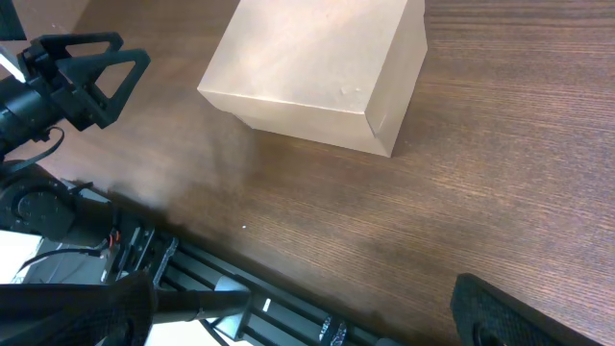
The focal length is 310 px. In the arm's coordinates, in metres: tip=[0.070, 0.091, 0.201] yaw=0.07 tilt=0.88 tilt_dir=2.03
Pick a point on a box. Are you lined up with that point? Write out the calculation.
Box: pixel (317, 61)
Going straight down, the gripper lands at: (405, 290)
Offset right in the image ≈ -0.040 m
Offset up in the image ≈ 0.185 m
Image right, in the arm's axes = (cos(yaw), sin(yaw)) = (cos(0.07), sin(0.07)) = (0.998, 0.070)
Image up, in the arm's axes = (-sin(yaw), cos(yaw)) = (-0.070, 0.998)
Move = offset right * image right + offset up * image up = -0.040 * (0.998, 0.070) + 0.185 * (-0.070, 0.998) = (-0.053, 0.182) m
Target = tip + move = (0.070, 0.091) + (-0.053, 0.182) = (0.017, 0.273) m
Distance to move = sqrt((-0.053)^2 + 0.182^2) = 0.190 m
Lined up (within 0.02 m)? 0.190 >= 0.02, so no
